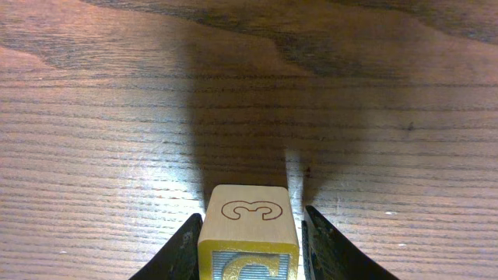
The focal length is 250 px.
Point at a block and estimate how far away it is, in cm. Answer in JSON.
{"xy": [247, 245], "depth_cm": 7.3}
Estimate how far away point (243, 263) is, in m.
0.07
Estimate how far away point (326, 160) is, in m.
0.09
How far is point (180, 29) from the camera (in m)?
0.08
